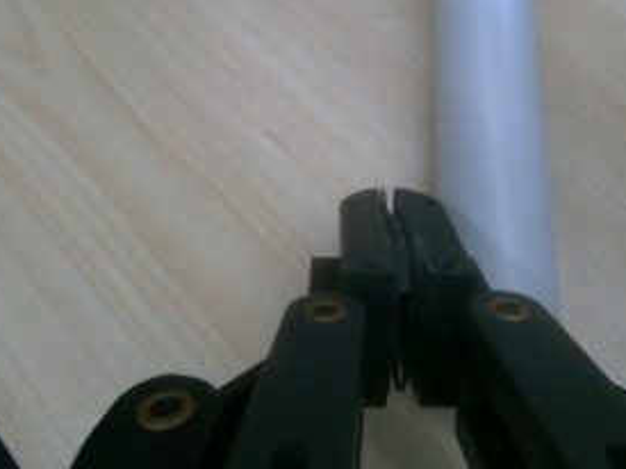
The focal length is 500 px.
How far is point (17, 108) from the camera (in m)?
0.141
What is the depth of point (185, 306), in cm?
12.3
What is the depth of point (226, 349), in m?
0.119
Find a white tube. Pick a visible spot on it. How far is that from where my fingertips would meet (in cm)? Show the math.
Where the fingertips would meet: at (379, 233), depth ~ 11.2 cm
White tube: at (490, 133), depth ~ 12.0 cm
Forward = object depth - fingertip depth = 12.0 - 11.2 = 0.8 cm
Right of the fingertips ~ 2.8 cm
Down from the fingertips ~ -2.4 cm
Distance = sqrt(forward**2 + right**2 + down**2) = sqrt(0.8**2 + 2.8**2 + (-2.4)**2) = 3.8 cm
